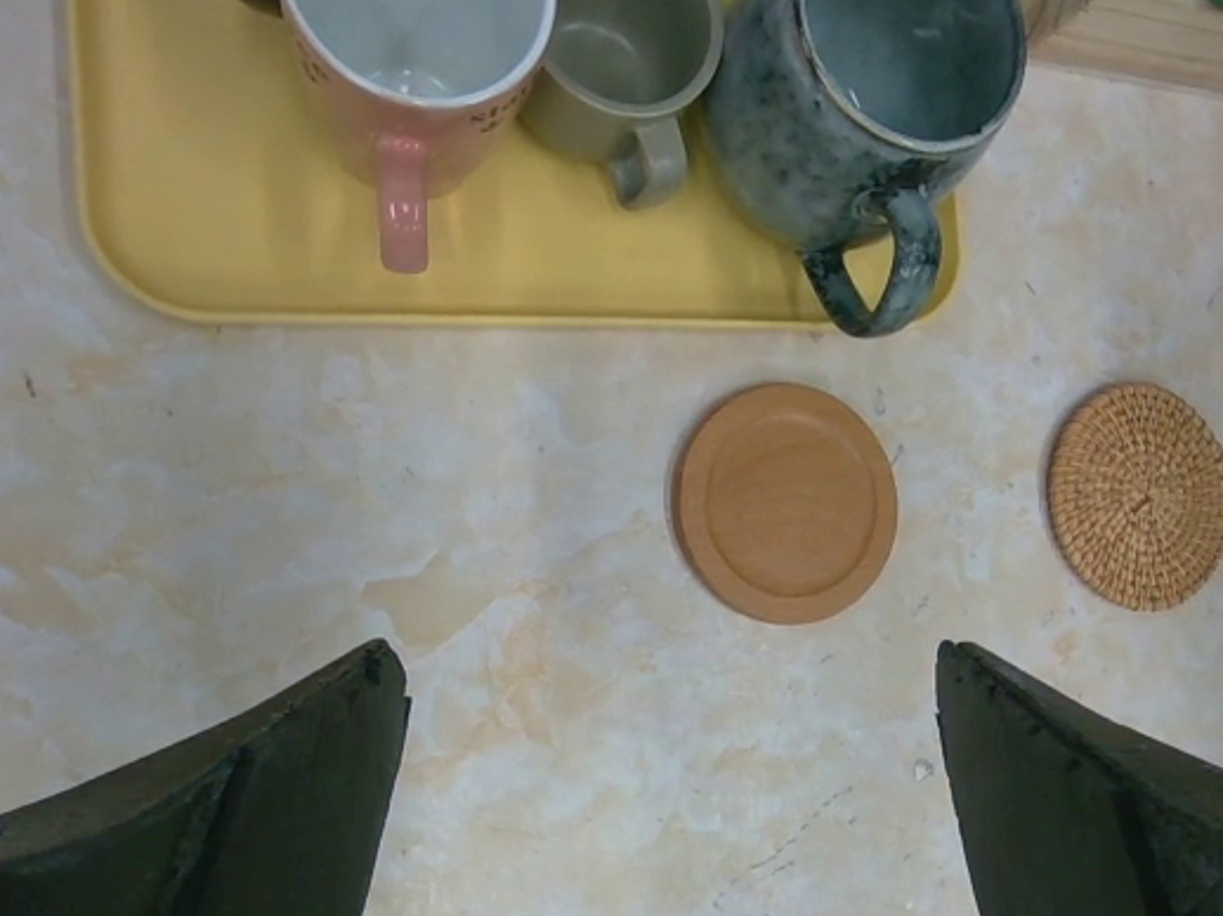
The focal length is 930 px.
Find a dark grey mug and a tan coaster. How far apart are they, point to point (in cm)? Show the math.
Dark grey mug: at (867, 135), depth: about 26.8 cm
Tan coaster: at (1139, 475), depth: about 39.5 cm
Gap in the image plane: about 17.0 cm
Depth gap = 39.5 - 26.8 = 12.7 cm
Distance = sqrt(gap in the image plane^2 + depth gap^2) = sqrt(17.0^2 + 12.7^2) = 21.2 cm
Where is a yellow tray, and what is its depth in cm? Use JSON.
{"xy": [225, 216], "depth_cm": 29.2}
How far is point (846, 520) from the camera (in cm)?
35.2
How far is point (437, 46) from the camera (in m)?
0.293
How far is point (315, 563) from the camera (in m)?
0.299
